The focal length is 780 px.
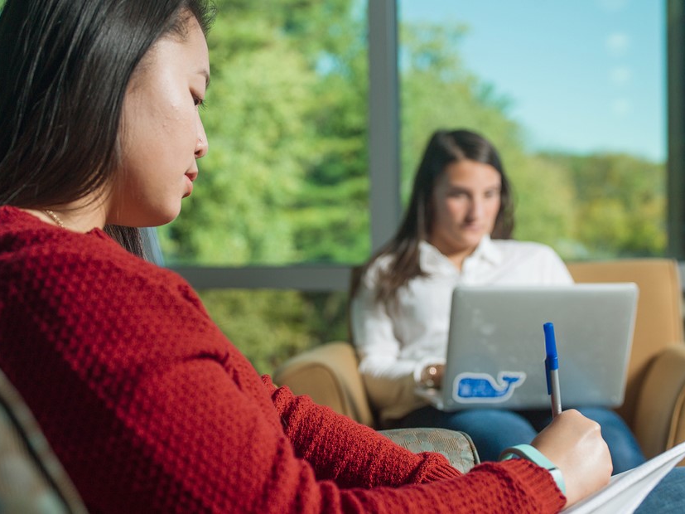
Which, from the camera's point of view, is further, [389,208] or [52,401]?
[389,208]

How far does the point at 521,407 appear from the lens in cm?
184

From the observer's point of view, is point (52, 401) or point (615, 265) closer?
point (52, 401)

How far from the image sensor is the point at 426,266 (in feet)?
7.70

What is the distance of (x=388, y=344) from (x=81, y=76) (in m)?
1.63

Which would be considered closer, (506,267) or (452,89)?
(506,267)

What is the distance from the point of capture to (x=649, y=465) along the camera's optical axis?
780mm

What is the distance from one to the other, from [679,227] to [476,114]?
2.95 ft

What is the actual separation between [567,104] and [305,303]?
137 cm

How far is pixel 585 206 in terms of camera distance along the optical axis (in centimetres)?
313

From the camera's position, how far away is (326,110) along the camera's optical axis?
3.35 metres

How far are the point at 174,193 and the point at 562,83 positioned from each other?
2537mm

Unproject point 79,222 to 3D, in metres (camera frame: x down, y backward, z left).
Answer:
(-0.04, -0.83, 0.28)

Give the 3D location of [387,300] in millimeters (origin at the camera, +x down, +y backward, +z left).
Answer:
(127, -2282, -131)

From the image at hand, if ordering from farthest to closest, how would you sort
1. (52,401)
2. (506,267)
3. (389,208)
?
(389,208)
(506,267)
(52,401)

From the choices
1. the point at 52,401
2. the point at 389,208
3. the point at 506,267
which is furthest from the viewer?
the point at 389,208

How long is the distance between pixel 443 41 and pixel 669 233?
1.16 m

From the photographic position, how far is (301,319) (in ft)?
11.4

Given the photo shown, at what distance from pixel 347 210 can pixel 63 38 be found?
260 cm

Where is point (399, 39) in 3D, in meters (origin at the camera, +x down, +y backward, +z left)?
(-0.88, -3.15, -0.23)

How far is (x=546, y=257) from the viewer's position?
7.76 ft

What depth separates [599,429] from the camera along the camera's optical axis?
83 centimetres

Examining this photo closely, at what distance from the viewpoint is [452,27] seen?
10.3ft
